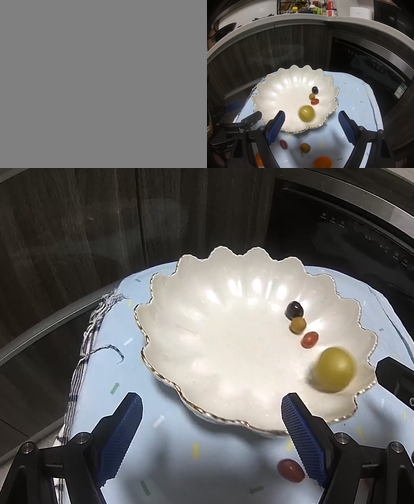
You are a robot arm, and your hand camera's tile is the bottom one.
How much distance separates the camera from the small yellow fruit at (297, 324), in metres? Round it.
Looks like 0.27 m.
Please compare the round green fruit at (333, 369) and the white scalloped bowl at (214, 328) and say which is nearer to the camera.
Going with the round green fruit.
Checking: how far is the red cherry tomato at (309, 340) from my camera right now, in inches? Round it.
That's 10 in.
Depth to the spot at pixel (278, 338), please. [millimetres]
Looks like 277 mm.
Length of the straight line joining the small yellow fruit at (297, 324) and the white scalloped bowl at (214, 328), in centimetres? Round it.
Somewhere around 12 cm.
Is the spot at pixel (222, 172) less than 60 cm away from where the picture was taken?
Yes
